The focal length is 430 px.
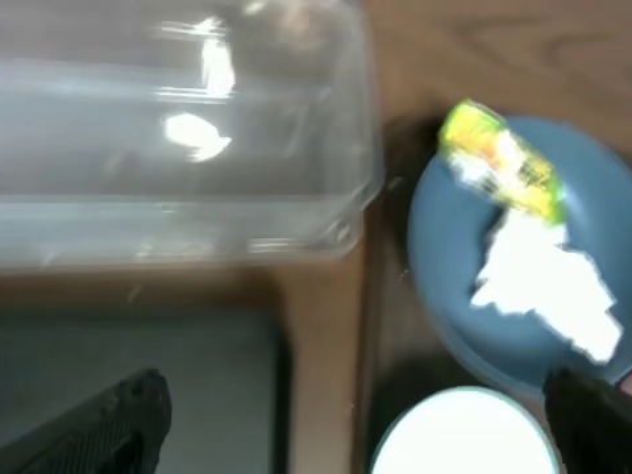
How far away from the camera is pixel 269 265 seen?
0.309 metres

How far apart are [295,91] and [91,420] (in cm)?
29.8

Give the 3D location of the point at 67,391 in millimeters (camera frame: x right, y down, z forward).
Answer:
(-150, 94, 272)

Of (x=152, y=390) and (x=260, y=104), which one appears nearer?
(x=152, y=390)

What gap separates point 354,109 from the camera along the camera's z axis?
9.45 inches

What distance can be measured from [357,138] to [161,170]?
152 millimetres

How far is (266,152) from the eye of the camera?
32.4 centimetres

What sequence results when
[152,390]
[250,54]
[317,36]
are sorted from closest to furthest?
[152,390] → [317,36] → [250,54]

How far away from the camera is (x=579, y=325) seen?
0.290 meters

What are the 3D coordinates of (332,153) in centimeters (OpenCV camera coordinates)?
(1.4, -6.5, 33.2)

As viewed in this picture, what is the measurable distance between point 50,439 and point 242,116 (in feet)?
0.937

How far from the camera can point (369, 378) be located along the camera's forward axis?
297mm

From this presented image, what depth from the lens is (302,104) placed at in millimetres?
334

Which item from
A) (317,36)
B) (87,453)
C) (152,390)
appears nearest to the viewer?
(87,453)

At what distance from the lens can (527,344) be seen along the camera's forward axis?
1.021 ft

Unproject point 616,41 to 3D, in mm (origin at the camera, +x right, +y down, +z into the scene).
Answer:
(308, -201, 407)

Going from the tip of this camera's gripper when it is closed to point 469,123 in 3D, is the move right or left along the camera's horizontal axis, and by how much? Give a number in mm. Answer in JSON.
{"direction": "right", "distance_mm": 96}

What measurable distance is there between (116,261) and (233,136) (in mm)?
118

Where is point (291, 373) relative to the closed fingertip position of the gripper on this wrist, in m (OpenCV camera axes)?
(-0.024, 0.059, 0.199)

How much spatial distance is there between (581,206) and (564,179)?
2.6 centimetres

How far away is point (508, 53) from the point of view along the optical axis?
0.384 m

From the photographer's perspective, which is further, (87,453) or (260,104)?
(260,104)

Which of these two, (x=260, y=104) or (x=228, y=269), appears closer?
(x=228, y=269)

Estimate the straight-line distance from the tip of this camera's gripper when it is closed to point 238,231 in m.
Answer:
0.211

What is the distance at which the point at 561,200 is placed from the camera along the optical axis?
331mm

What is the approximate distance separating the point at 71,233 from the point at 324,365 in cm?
18.4

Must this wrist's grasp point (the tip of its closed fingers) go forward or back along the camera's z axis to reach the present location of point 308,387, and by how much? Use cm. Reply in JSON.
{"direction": "forward", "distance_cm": 19.8}
